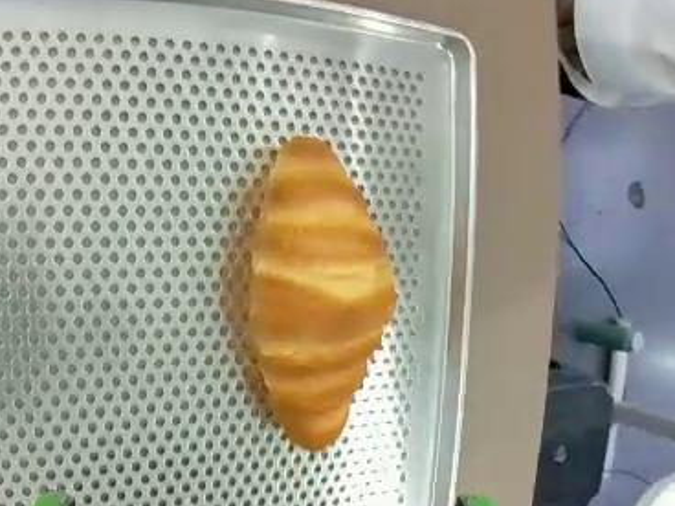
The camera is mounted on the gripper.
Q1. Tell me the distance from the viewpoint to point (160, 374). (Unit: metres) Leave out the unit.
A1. 0.296

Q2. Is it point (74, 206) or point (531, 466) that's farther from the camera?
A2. point (531, 466)

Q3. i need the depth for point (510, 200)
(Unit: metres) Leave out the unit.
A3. 0.394

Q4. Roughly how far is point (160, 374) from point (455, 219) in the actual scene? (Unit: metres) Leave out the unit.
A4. 0.181

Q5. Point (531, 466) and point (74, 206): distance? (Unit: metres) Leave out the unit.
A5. 0.330

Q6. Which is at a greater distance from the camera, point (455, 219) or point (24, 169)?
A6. point (455, 219)

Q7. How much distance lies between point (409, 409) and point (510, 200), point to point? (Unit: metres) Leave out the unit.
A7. 0.138

